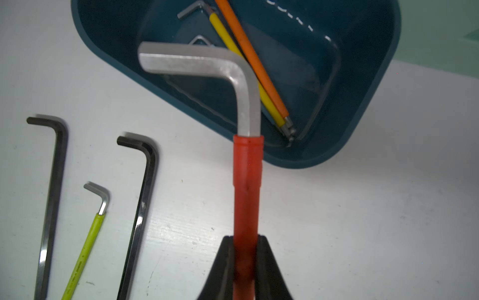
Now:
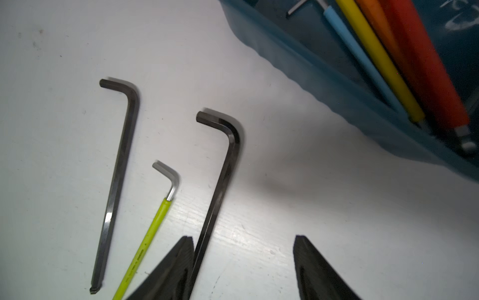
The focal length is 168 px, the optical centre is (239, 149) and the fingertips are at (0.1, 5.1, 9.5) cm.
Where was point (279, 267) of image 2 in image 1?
[201, 254]
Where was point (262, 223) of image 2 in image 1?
[184, 220]
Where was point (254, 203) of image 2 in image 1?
[175, 205]
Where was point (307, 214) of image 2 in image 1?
[218, 207]
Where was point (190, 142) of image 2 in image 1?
[116, 162]
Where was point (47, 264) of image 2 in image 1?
out of view
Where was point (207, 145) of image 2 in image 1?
[131, 163]
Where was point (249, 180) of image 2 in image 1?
[169, 187]
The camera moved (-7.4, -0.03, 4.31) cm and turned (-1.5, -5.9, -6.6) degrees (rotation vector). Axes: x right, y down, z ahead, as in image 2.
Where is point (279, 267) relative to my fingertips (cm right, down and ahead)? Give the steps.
Match in image 1: (201, 254)
Lens distortion: small
With the camera's turn undone = (201, 254) rotated by (1.5, 5.9, 6.6) degrees = (208, 242)
Shift in x = 208 - 279 = -71 px
Pixels from centre = 208 - 239 = -31 px
Depth = (focal length * move right - pixels from centre * move ahead) / shift = (168 * (-7.4) - (-31) * 4.31) / (-71) = (-1243.2 - (-133.61)) / (-71) = -1109.59 / (-71) = 15.6 cm
Right of the camera ≈ 3.7 cm
Down from the camera ≈ 10.2 cm
Offset = (right, down, depth) - fingertips = (3.7, 10.2, 15.6) - (0.1, 5.1, 9.5) = (3.6, 5.1, 6.1) cm
Between the fingers? no
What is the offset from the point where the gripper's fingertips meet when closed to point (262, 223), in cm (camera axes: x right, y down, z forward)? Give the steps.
Match in image 1: (184, 220)
Lens distortion: small
With the camera's turn undone = (184, 220) rotated by (1.5, 5.9, 6.6) degrees = (196, 207)
Shift in x = 196 - 262 = -66 px
Pixels from centre = 196 - 239 = -43 px
Depth = (focal length * move right - pixels from centre * move ahead) / shift = (168 * (-7.4) - (-43) * 4.31) / (-66) = (-1243.2 - (-185.33)) / (-66) = -1057.87 / (-66) = 16.0 cm
Right of the camera ≈ 2.2 cm
Down from the camera ≈ 6.6 cm
Offset = (right, down, depth) - fingertips = (2.2, 6.6, 16.0) - (0.1, 5.1, 9.5) = (2.1, 1.5, 6.5) cm
Between the fingers? no
